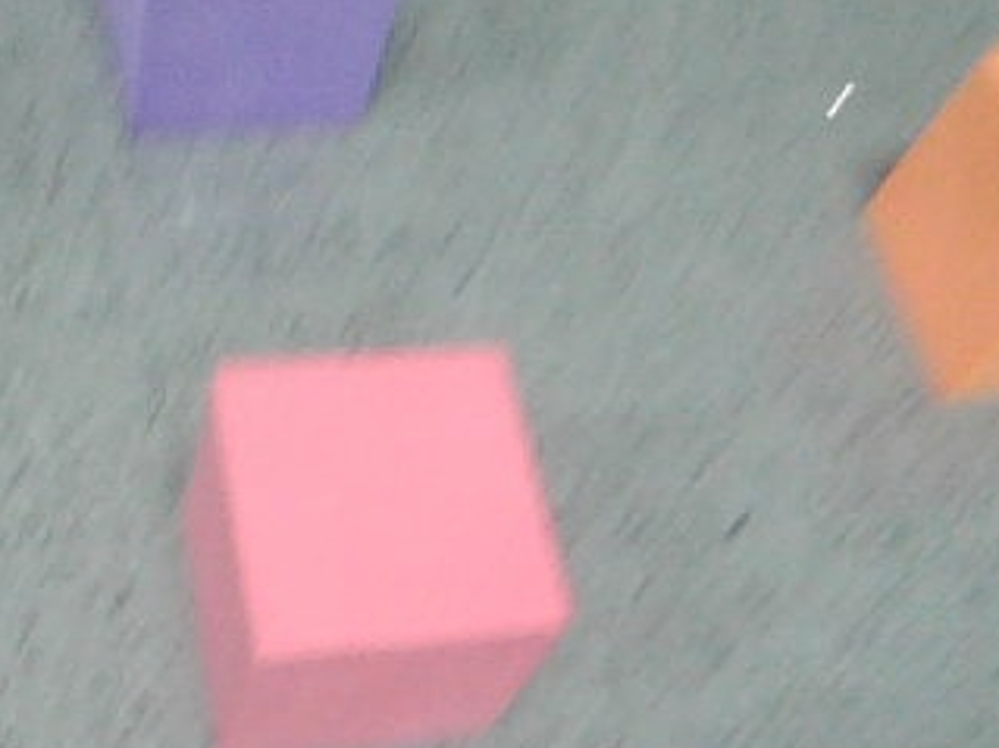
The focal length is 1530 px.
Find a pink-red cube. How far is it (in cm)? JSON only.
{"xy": [383, 593], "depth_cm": 27.7}
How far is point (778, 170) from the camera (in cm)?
42.1
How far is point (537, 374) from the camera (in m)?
0.375
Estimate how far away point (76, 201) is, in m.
0.372
